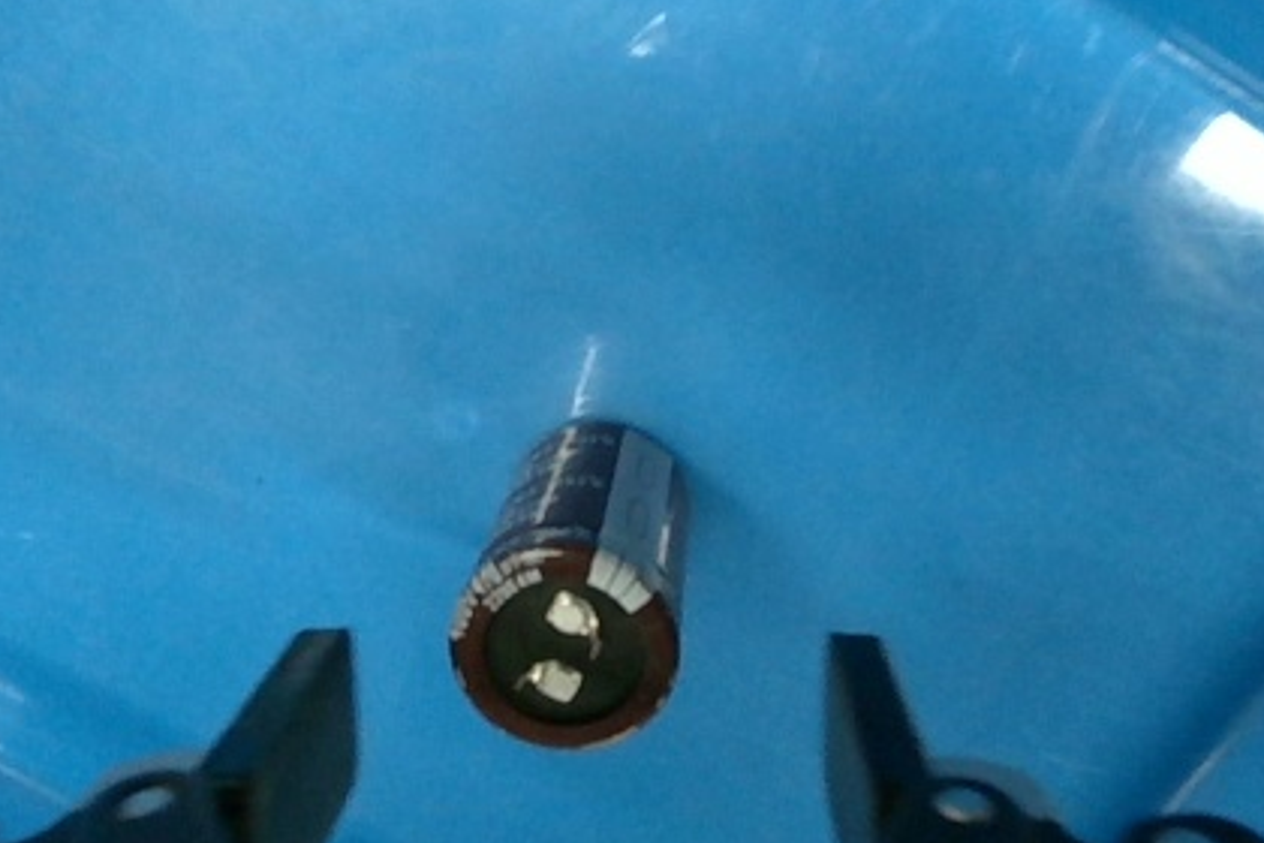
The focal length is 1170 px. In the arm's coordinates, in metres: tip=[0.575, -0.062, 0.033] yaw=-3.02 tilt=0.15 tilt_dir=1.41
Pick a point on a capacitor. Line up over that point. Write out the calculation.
Capacitor: pixel (567, 591)
Spot straight below the gripper: (586, 728)
Offset right in the image: about 0.000 m
Offset up in the image: about 0.028 m
Image right, in the arm's axes = (cos(yaw), sin(yaw)) = (cos(-3.02), sin(-3.02)) = (-0.993, -0.121)
Image up, in the arm's axes = (-sin(yaw), cos(yaw)) = (0.121, -0.993)
Move = offset right * image right + offset up * image up = 0.000 * (-0.993, -0.121) + 0.028 * (0.121, -0.993) = (0.003, -0.028) m
Goal = tip + move = (0.575, -0.062) + (0.003, -0.028) = (0.578, -0.090) m
Length of the move = sqrt(0.003^2 + (-0.028)^2) = 0.028 m
Lined up before moving (within 0.02 m)? 0.028 >= 0.02, so no
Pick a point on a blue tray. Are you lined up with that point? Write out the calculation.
Blue tray: pixel (293, 4)
Spot straight below the gripper: (586, 728)
Offset right in the image: about -0.043 m
Offset up in the image: about 0.100 m
Image right, in the arm's axes = (cos(yaw), sin(yaw)) = (cos(-3.02), sin(-3.02)) = (-0.993, -0.121)
Image up, in the arm's axes = (-sin(yaw), cos(yaw)) = (0.121, -0.993)
Move = offset right * image right + offset up * image up = -0.043 * (-0.993, -0.121) + 0.100 * (0.121, -0.993) = (0.055, -0.094) m
Goal = tip + move = (0.575, -0.062) + (0.055, -0.094) = (0.630, -0.156) m
Length of the move = sqrt(0.055^2 + (-0.094)^2) = 0.109 m
Lined up (within 0.02 m)? 0.109 >= 0.02, so no
